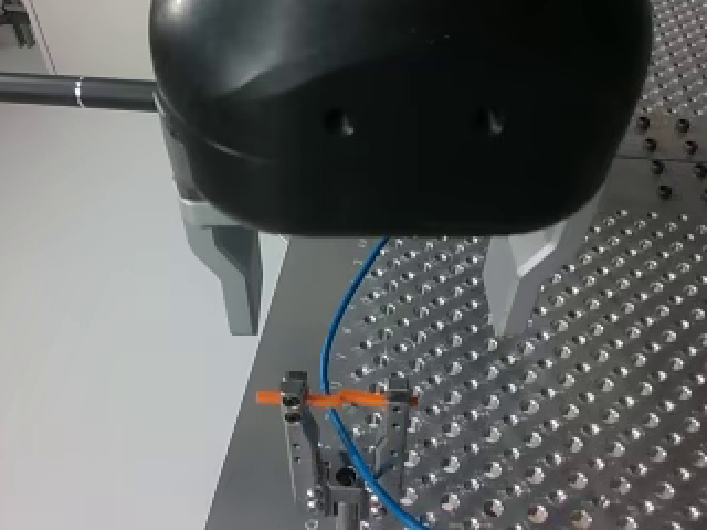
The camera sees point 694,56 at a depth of 0.6m.
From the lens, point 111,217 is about 1.6m away.
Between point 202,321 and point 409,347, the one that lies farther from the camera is point 202,321.
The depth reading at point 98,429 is 1.1m.
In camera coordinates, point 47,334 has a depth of 1.3m.
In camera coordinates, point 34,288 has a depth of 1.4m.
